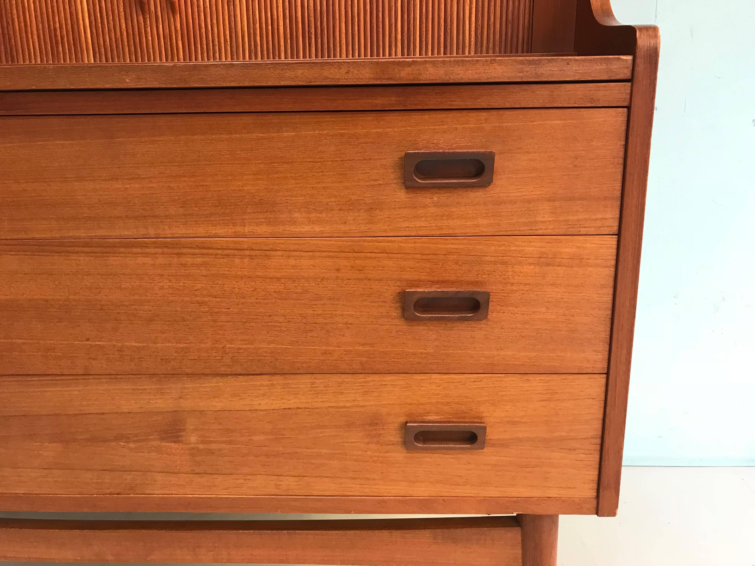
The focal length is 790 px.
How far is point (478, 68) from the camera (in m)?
0.85
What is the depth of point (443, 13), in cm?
110.4
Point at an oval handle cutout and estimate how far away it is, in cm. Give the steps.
Location: (448, 168)
Opposite edges: (404, 170), (492, 167)
Size in pixels = √((492 - 404)² + (170 - 167)²) = 88 px
Real size ≈ 10.0 cm
Distance = focal length × real size / size in pixels = 790 × 10.0 / 88 = 89.8 cm
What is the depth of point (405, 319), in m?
0.93
